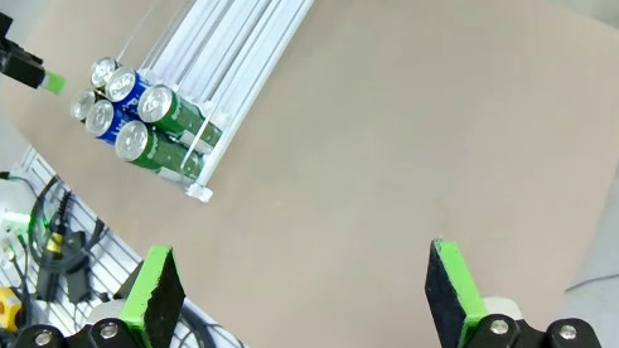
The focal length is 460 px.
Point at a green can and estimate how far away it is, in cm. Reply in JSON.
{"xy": [140, 146], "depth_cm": 52.7}
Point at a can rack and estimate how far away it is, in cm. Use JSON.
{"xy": [216, 53], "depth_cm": 71.6}
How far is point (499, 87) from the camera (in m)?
0.553
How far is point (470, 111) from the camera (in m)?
0.554
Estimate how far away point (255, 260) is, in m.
0.576
